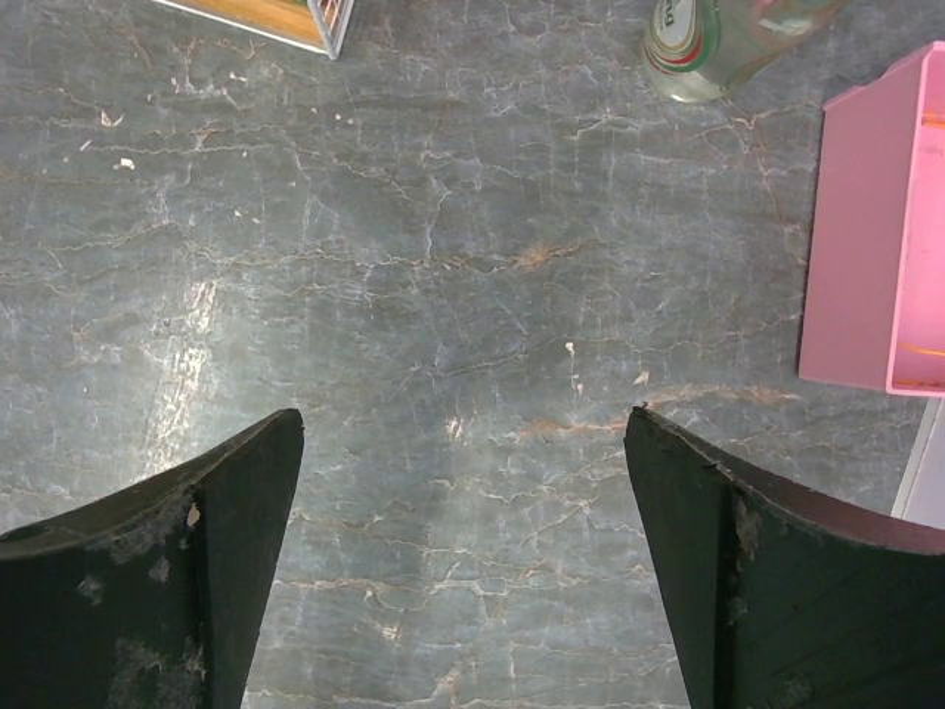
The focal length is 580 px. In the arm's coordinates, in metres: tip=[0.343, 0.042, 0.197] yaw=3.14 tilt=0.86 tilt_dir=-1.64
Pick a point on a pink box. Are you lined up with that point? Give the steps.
Pink box: pixel (874, 310)
Where the gripper would land if it went straight down: (439, 379)
Gap right in the image: about 0.219 m
Gap up in the image: about 0.035 m
Image right, in the arm's axes = (cos(yaw), sin(yaw)) = (cos(3.14), sin(3.14)) = (-1.000, 0.002)
Image up, in the arm's axes = (-sin(yaw), cos(yaw)) = (-0.002, -1.000)
Move = gap right * image right + gap up * image up = 0.219 * (-1.000, 0.002) + 0.035 * (-0.002, -1.000) = (-0.219, -0.035) m
New position = tip + move = (0.343, 0.042) + (-0.219, -0.035) = (0.124, 0.007) m
Distance to move = sqrt((-0.219)^2 + (-0.035)^2) = 0.222 m
Lined up (within 0.02 m)? 0.222 >= 0.02, so no
